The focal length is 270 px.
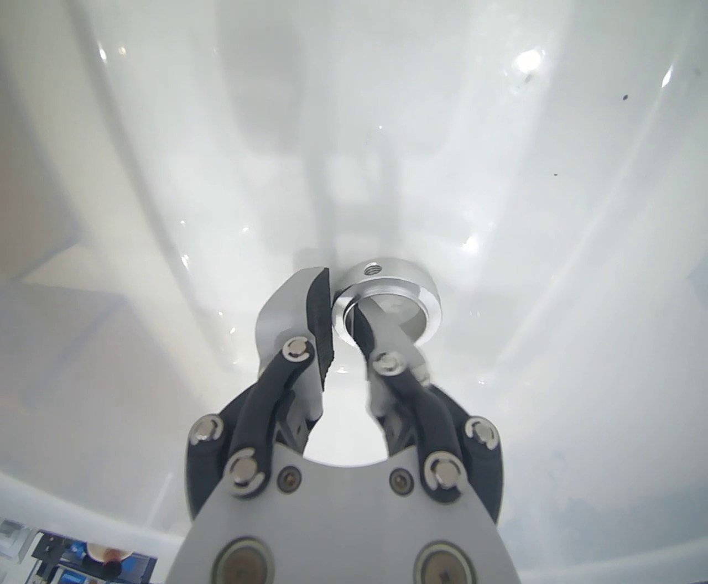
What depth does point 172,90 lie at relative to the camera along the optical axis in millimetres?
79

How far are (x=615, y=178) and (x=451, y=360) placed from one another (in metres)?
0.109

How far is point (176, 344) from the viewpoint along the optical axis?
0.168m

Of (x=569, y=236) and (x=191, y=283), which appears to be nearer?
(x=569, y=236)

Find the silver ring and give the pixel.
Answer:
[389,280]

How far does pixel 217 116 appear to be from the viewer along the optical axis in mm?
84

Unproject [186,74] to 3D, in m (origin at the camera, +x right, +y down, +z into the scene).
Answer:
(-0.049, -0.068, 0.076)

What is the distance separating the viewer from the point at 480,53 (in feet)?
0.220

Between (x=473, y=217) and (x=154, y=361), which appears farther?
(x=154, y=361)

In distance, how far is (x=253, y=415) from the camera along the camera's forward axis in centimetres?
7.1

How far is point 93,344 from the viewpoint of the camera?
0.129m

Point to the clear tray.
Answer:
[498, 166]

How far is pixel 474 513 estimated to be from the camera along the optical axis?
0.053 m

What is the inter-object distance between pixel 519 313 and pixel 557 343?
0.117 ft

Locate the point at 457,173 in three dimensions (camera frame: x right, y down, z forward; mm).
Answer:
(38, -41, 88)

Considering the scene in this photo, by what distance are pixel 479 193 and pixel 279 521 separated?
109 millimetres

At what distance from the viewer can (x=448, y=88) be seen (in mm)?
73

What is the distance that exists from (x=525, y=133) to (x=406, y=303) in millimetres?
73

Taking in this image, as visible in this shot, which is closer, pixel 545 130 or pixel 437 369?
pixel 545 130
